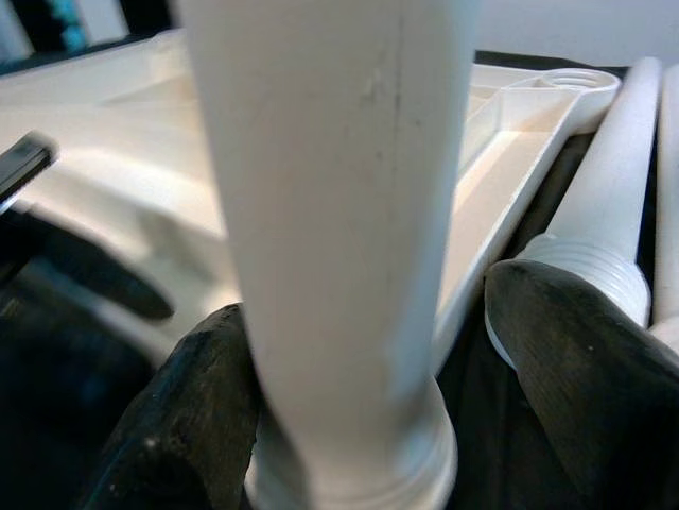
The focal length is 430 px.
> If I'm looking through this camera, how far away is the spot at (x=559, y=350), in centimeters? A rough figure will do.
7 centimeters
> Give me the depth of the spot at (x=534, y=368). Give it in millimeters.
75 millimeters
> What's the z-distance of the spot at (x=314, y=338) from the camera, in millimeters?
65 millimeters
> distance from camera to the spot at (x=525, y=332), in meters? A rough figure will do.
0.08 meters
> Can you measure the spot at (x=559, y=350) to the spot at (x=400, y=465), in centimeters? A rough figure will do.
4 centimeters
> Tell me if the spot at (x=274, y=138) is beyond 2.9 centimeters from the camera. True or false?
true
